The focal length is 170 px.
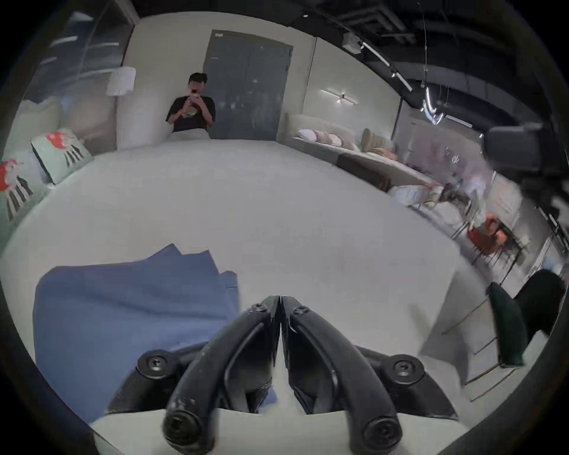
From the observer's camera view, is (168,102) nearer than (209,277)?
No

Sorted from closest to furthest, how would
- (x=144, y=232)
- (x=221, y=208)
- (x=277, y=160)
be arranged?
(x=144, y=232) → (x=221, y=208) → (x=277, y=160)

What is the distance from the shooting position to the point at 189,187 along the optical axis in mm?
338

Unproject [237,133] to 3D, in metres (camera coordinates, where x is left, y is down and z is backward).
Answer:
(0.817, -1.611, -2.537)

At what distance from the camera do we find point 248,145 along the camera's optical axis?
0.964 metres

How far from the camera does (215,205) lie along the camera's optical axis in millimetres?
290

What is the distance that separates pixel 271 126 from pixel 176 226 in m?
3.123

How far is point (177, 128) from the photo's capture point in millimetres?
1234

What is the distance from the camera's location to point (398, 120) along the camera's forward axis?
3990mm

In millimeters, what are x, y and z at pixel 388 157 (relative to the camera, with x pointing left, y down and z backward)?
(-3066, -2077, -4111)

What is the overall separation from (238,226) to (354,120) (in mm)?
4441

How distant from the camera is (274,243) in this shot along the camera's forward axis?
0.771 ft

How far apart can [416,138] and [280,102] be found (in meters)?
5.748

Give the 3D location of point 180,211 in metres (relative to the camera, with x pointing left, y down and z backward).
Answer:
(0.180, -0.028, -0.257)

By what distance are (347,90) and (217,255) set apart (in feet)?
14.228

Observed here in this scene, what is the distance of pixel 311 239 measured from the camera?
0.260 meters

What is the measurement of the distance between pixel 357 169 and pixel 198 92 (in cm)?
188.6

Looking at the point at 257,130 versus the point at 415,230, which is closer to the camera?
the point at 415,230

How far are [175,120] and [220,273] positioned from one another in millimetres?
1842

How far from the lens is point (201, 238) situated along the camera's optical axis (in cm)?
21.3

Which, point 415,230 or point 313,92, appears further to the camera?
point 313,92

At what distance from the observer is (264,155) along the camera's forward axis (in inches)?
29.97

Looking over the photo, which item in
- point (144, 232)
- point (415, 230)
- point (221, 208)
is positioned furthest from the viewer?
point (415, 230)
